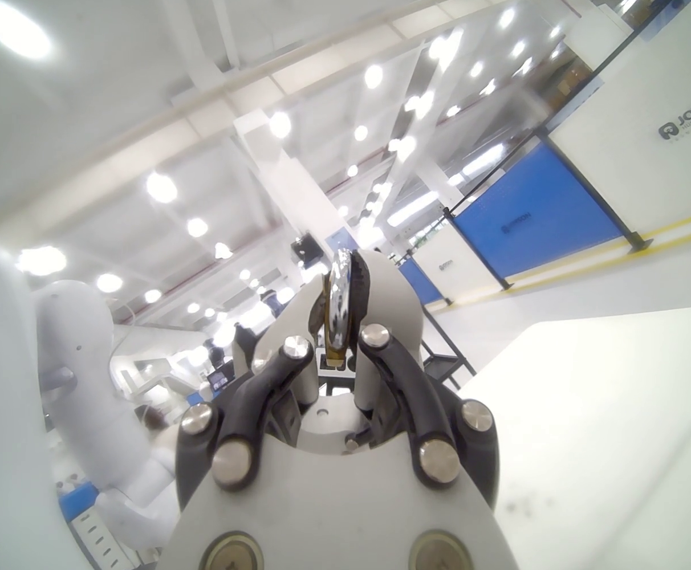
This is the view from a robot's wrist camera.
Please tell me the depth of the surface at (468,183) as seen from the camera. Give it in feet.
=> 21.9 ft.
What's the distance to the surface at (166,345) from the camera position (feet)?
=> 20.4 ft.
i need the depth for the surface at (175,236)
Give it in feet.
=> 16.5 ft.
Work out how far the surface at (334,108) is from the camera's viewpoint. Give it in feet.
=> 15.4 ft.
